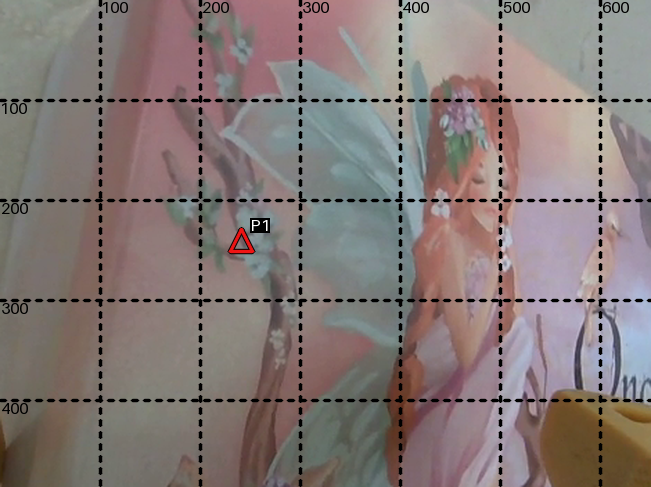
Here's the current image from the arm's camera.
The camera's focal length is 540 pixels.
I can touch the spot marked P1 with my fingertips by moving 0.004 m left, 0.037 m up and 0.003 m back.
